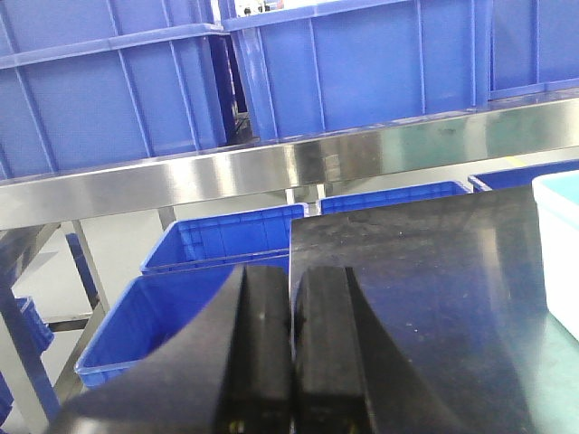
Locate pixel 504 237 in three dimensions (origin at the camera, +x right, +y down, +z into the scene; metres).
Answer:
(0.231, 0.042, 0.465)

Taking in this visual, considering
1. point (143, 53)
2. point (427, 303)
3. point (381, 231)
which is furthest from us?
point (143, 53)

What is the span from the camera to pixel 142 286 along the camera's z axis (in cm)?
106.1

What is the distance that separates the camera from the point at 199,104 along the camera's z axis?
1.947 feet

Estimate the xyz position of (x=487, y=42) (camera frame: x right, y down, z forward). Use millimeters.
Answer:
(262, -195, 572)

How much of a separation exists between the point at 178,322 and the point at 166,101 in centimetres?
67.4

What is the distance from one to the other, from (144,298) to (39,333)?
0.516 metres

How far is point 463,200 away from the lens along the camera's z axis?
570mm

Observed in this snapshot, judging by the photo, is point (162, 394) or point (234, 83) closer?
point (162, 394)

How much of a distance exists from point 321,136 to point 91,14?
1.070 ft

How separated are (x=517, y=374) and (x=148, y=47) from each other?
52.4 cm

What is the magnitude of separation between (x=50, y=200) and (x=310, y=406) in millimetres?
606

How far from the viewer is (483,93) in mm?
590

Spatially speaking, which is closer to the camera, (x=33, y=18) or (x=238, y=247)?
(x=33, y=18)

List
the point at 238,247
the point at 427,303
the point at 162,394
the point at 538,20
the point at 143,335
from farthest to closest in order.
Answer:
the point at 238,247
the point at 143,335
the point at 538,20
the point at 427,303
the point at 162,394

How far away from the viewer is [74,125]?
60.4 centimetres

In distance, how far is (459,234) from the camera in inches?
19.12

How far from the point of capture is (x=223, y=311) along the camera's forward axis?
92 mm

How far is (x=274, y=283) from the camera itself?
10.8 cm

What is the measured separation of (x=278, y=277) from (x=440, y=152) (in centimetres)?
48.7

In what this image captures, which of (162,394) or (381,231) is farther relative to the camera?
(381,231)

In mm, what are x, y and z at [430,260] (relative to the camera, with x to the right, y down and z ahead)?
(148, 64, 444)

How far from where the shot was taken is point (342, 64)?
22.96 inches
